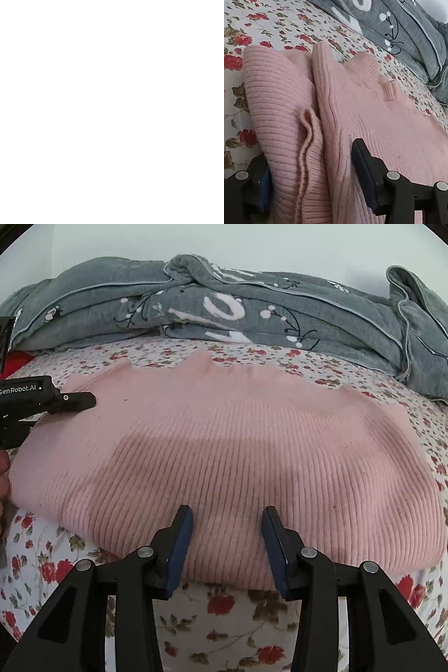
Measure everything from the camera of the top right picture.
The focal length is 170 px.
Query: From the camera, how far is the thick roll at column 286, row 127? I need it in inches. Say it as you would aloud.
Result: four inches
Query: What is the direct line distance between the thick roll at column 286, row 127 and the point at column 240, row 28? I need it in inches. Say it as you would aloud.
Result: five inches
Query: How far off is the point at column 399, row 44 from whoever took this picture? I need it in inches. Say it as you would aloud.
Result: nineteen inches
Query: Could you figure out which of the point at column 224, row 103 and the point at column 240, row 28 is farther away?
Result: the point at column 240, row 28
